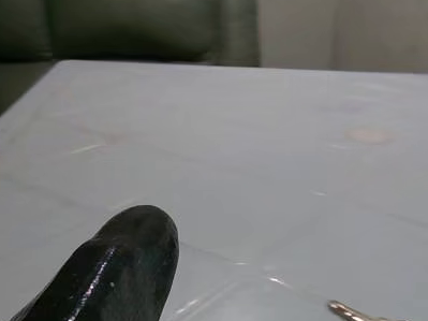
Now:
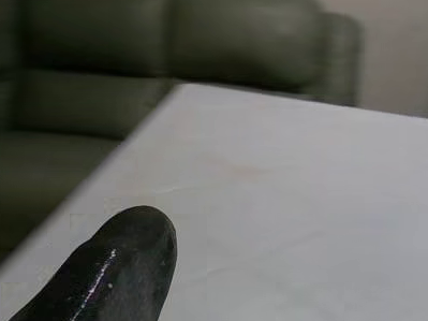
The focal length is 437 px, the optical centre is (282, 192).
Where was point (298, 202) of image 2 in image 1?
[176, 158]
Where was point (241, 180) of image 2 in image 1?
[120, 146]
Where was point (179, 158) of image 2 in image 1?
[54, 133]
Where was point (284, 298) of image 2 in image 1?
hidden
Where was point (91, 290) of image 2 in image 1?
on the gripper
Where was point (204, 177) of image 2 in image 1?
[80, 148]
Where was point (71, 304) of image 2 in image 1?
on the gripper
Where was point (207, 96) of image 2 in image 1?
[90, 71]
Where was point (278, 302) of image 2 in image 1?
hidden
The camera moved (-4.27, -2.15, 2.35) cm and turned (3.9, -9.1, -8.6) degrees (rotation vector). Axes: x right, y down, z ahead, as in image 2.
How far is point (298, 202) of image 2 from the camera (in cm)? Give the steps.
In image 1: (176, 158)
Lens distortion: small
Corrected for the turn = (176, 158) rotated by (-3.9, 9.1, 8.6) degrees = (251, 178)
Parallax in x = 251 − 298 = -47 px
Pixels from centre = 251 − 282 = -31 px
Depth = (focal length × move right − pixels from centre × move ahead) / parallax = (437 × (-4.27) − (-31) × 2.35) / (-47) = (-1865.99 − (-72.85)) / (-47) = -1793.14 / (-47) = 38.2 cm
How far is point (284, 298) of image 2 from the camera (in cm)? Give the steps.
In image 1: hidden, so can't triangulate
Depth ≈ 25.1 cm
